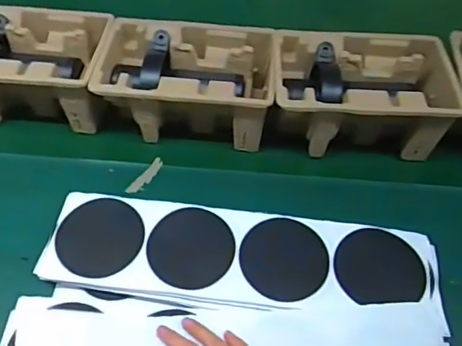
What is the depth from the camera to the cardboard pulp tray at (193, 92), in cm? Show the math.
Edges: (88, 84), (275, 84)
Actual size across the line of sight ≈ 25.1 cm
Size in the image = 275 - 88 = 187 px
Focal length ≈ 490 px
Distance from the camera = focal length · actual size / size in the image = 490 · 25.1 / 187 = 65.8 cm
